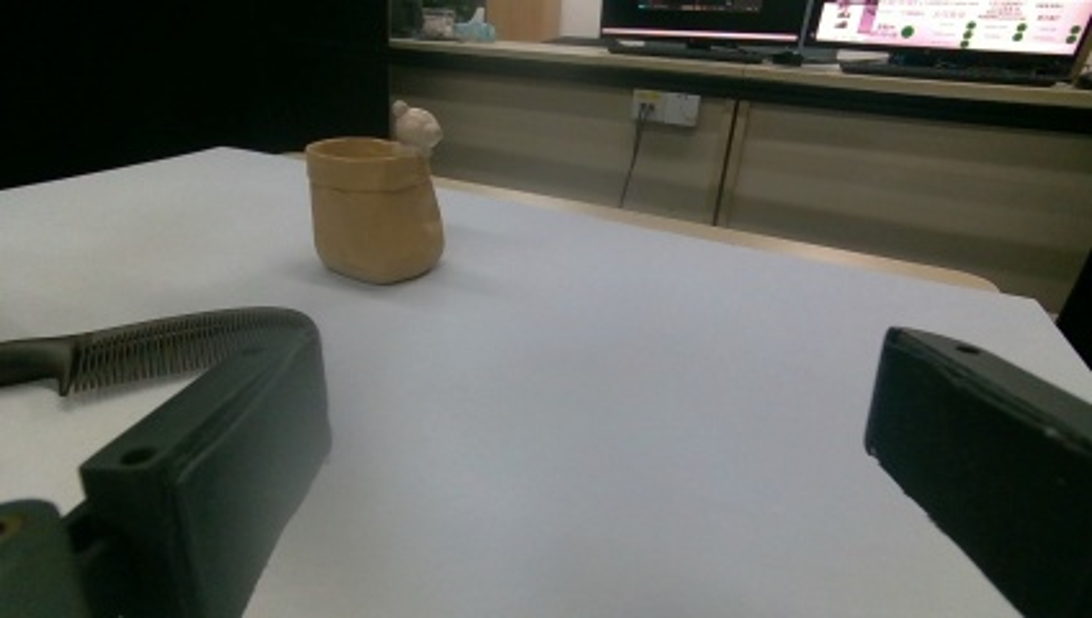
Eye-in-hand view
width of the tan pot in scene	8 cm.
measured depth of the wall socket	140 cm.
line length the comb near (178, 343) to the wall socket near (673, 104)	134 cm.
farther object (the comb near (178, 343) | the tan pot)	The tan pot.
